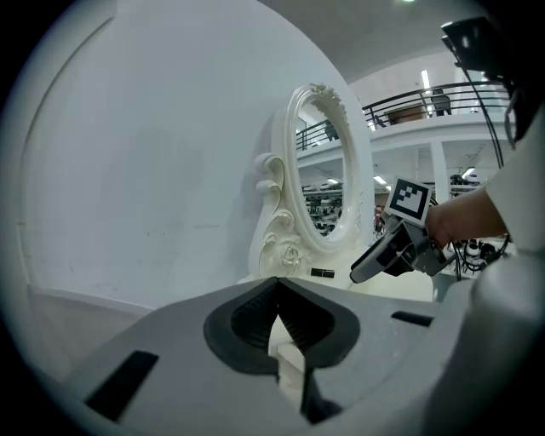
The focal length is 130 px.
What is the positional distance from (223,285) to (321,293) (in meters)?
0.309

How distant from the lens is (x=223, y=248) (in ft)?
0.997

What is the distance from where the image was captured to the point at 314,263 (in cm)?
40.0

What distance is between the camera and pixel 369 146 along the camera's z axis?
93.7 cm

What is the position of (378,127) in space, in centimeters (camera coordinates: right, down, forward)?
(333.3, -285.8, 292.4)

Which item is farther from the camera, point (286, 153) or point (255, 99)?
point (255, 99)

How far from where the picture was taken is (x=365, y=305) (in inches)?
2.17

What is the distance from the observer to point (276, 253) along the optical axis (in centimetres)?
30.0

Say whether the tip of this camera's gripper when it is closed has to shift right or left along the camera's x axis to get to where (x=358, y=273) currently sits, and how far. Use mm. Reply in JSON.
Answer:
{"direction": "right", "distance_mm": 122}

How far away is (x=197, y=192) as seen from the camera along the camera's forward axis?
267 millimetres

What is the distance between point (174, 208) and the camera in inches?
9.49

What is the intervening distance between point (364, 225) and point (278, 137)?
740 millimetres

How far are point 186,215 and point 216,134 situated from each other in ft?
0.709

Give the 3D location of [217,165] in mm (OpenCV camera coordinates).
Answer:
(-139, -126, 289)

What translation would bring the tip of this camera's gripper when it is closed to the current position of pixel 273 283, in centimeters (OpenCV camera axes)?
(-0.8, 0.0, -1.5)

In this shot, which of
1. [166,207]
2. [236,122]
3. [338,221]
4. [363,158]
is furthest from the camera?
[363,158]

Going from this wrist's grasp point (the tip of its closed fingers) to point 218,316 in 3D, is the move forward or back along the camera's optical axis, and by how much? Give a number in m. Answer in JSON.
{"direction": "back", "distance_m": 0.058}

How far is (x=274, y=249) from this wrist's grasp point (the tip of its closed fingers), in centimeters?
19.3

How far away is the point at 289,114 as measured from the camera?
0.291 metres

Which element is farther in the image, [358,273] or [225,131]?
[225,131]

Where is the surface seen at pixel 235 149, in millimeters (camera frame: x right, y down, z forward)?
(-102, -178, 310)

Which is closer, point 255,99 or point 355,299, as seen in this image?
point 355,299

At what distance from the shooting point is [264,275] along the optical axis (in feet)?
0.921

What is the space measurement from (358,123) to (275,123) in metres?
0.992

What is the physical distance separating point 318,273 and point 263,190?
0.302m

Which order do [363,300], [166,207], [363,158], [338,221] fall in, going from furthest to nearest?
1. [363,158]
2. [338,221]
3. [166,207]
4. [363,300]

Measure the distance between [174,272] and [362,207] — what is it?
0.894 meters
